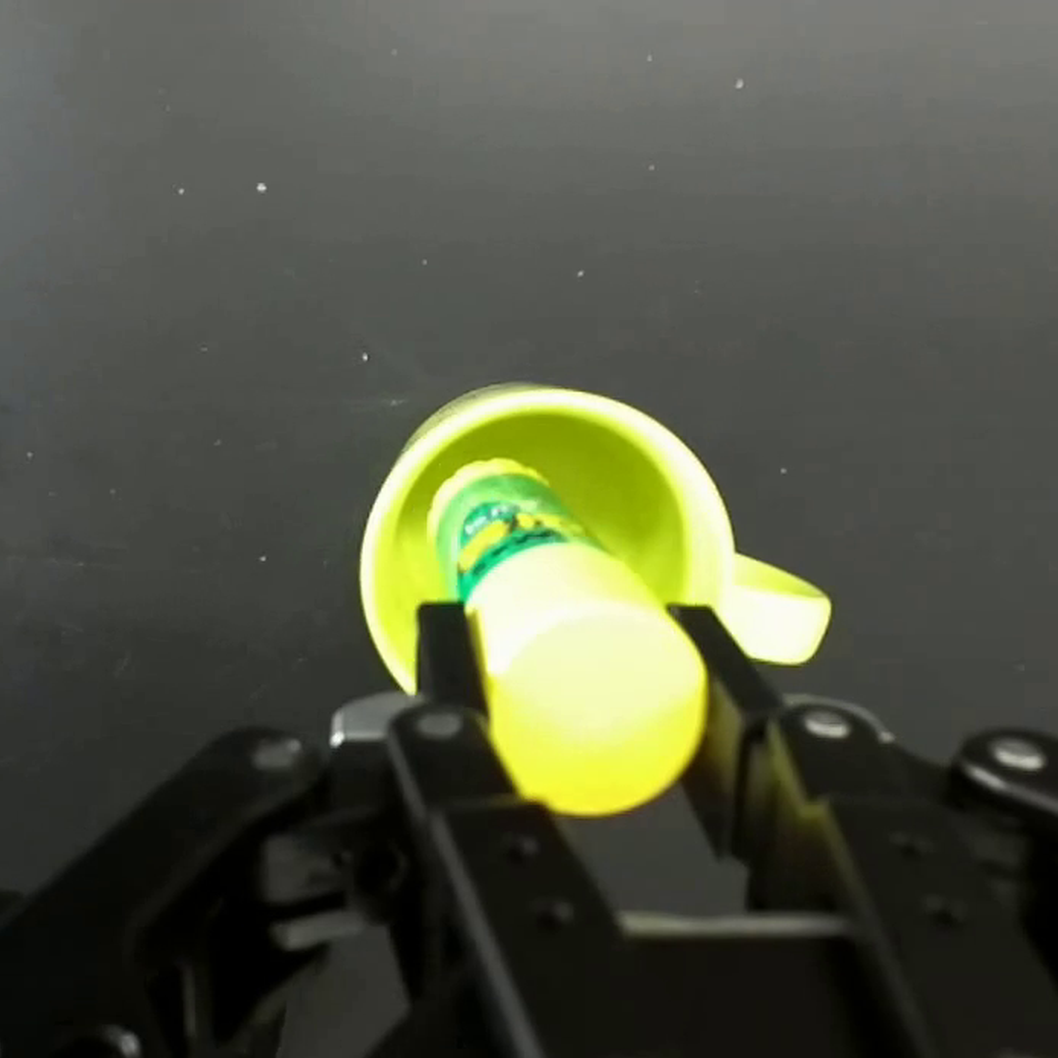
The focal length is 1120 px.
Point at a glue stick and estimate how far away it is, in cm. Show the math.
Pixel: (592, 668)
Endpoints: (480, 656), (661, 603)
Size in pixels = sqrt((661 - 480)**2 + (656 - 603)**2) = 189 px
True size ~ 2.5 cm
Distance = focal length * true size / size in pixels = 1120 * 2.5 / 189 = 14.8 cm
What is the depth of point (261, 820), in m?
0.109
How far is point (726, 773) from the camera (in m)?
0.140
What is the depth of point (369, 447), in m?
0.352
